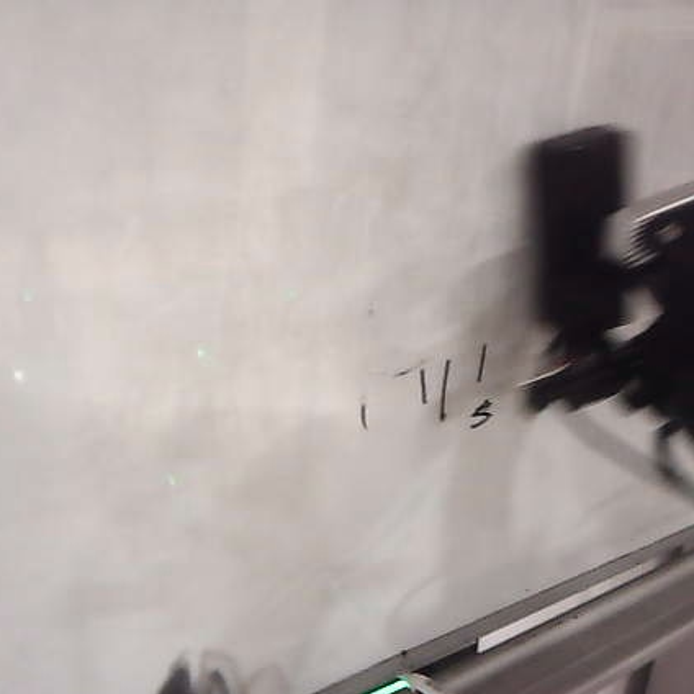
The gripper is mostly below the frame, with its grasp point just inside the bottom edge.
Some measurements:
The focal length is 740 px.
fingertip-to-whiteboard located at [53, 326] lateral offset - 8.3cm to the left
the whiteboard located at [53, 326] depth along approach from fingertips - 22.6cm
